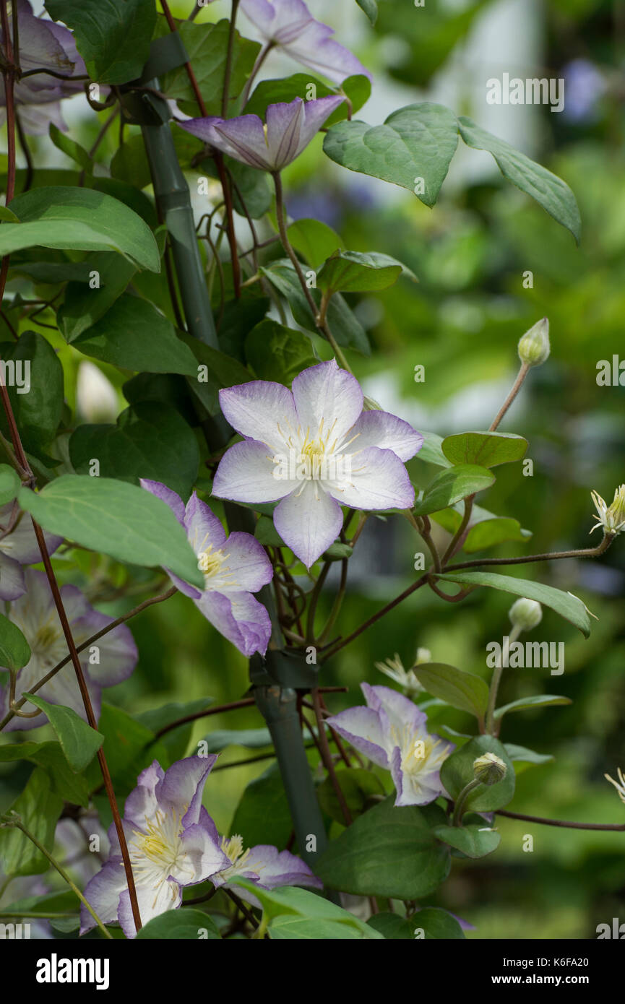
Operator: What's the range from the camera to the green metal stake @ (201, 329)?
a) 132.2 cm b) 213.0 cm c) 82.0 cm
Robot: c
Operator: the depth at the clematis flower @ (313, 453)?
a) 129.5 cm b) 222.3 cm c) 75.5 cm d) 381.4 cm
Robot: c
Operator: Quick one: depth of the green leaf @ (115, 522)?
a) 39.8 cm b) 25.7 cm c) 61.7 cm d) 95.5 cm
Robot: c
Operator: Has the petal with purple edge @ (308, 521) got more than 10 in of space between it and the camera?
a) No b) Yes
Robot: b
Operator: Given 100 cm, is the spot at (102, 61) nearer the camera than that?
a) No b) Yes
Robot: b
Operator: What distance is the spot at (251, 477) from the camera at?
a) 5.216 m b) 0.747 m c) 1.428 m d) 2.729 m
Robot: b
